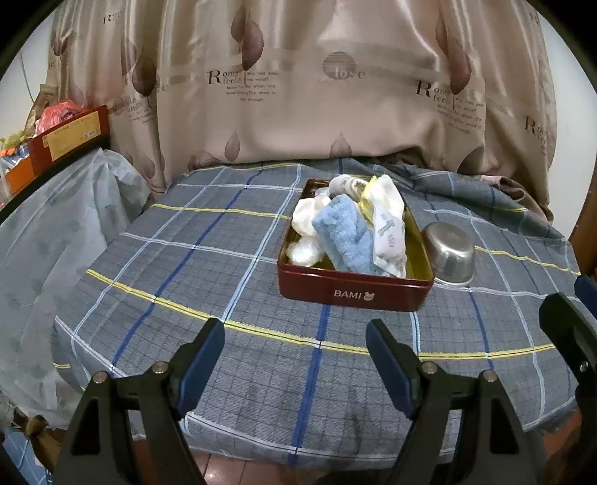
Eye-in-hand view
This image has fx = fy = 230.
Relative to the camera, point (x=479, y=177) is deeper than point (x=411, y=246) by 11.6 centimetres.
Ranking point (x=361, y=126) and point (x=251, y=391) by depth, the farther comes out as point (x=361, y=126).
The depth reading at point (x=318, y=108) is 44.7 centimetres.
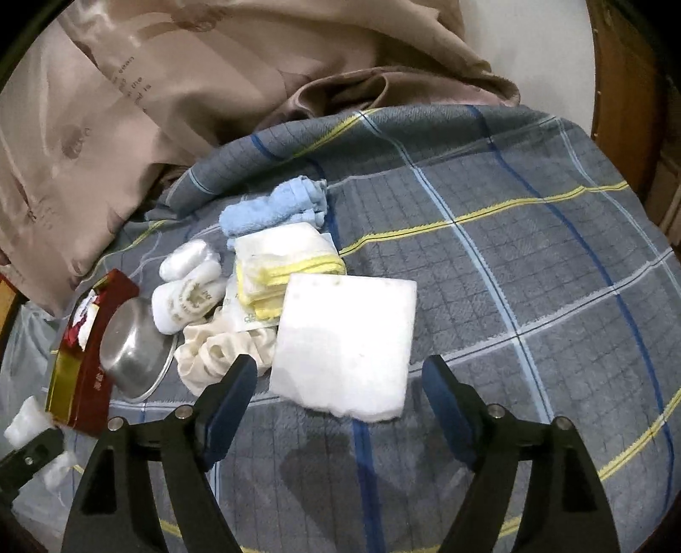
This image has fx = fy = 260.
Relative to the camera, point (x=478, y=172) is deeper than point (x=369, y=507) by 12.6 centimetres.
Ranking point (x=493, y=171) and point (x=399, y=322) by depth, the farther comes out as point (x=493, y=171).
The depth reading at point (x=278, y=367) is 13.1 centimetres.
